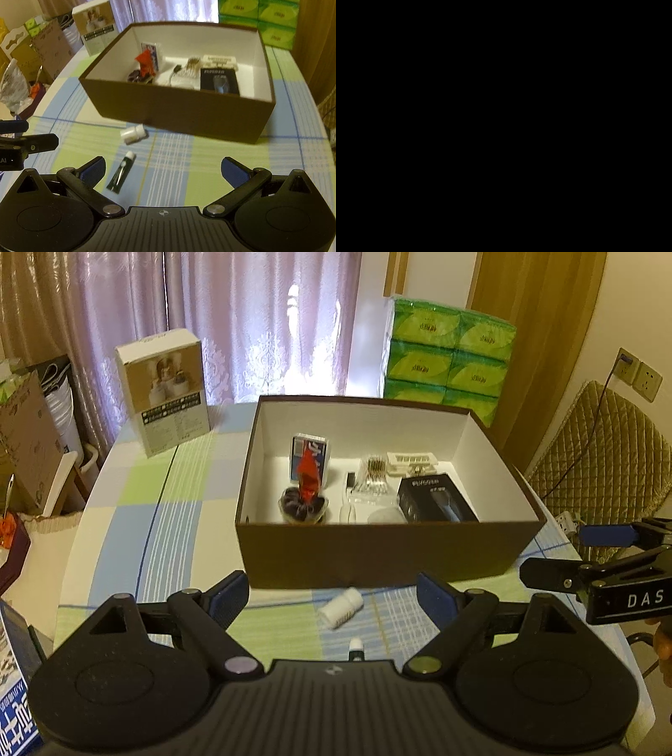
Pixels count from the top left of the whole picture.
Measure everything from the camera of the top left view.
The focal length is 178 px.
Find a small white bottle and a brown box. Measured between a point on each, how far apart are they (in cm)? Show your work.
Small white bottle: at (133, 133), depth: about 33.7 cm
Brown box: at (178, 111), depth: about 28.9 cm
Offset in the image plane: about 9.3 cm
Depth offset = 33.7 - 28.9 = 4.8 cm
Distance = sqrt(offset in the image plane^2 + depth offset^2) = sqrt(9.3^2 + 4.8^2) = 10.5 cm
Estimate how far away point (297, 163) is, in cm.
25.3
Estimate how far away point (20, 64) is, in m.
0.923
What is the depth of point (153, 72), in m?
0.450
